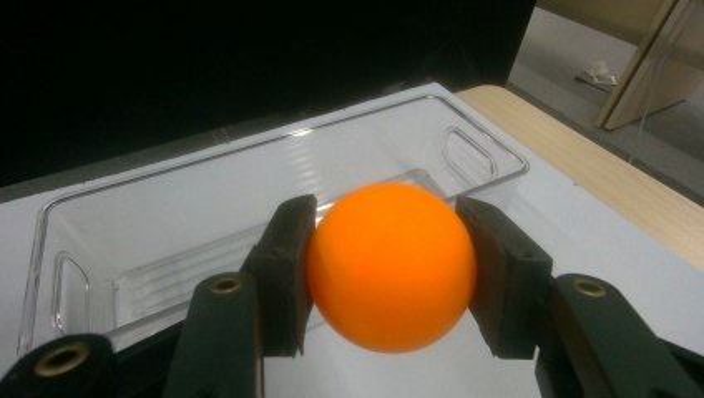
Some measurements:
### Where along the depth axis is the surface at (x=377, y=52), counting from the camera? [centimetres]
130.4 centimetres

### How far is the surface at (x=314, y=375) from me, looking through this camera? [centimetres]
20.0 centimetres

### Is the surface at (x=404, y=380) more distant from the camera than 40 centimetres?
no

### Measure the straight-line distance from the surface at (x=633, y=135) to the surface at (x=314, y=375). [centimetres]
184.3 centimetres

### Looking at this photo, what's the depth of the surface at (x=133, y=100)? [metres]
1.038 metres

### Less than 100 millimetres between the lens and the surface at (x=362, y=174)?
no

